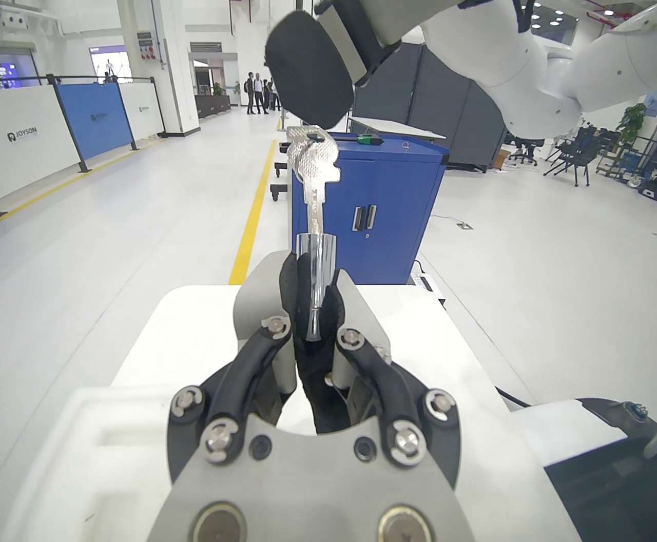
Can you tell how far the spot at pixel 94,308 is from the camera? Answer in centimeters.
127.3 centimeters
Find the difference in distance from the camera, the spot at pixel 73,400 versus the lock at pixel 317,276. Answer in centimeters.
17.1 centimeters
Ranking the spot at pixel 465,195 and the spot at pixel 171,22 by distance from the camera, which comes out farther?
The spot at pixel 171,22
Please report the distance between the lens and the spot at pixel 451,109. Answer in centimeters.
361.6 centimeters
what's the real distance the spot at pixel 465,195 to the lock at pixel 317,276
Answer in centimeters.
368.3 centimeters
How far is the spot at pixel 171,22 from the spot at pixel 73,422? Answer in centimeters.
643.9 centimeters
